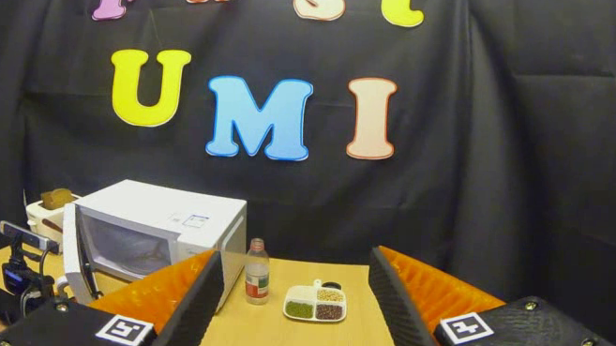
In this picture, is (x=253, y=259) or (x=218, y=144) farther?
(x=218, y=144)

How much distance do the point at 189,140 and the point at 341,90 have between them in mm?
564

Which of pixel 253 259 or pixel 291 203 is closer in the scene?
pixel 253 259

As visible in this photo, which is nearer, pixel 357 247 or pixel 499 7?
pixel 499 7

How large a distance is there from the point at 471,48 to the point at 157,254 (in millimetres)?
1231

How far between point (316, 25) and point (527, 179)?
900mm

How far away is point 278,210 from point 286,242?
0.140m

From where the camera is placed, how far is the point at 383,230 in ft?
3.433

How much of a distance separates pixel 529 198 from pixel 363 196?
21.83 inches

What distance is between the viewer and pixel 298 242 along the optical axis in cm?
105.7

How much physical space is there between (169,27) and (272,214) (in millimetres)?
867

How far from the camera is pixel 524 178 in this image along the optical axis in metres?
0.731

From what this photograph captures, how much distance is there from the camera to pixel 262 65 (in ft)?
3.125

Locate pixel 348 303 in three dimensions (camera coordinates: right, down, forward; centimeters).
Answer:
(10.9, 40.2, 73.9)

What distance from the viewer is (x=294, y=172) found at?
101.8cm

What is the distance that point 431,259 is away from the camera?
1073 mm

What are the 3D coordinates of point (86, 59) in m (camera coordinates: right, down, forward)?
(-0.878, -0.470, 0.869)

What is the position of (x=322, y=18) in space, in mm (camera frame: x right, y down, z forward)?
(55, -613, 929)

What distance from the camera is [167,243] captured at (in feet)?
2.021

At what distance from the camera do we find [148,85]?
3.079 ft

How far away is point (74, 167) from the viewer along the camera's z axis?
3.127 ft
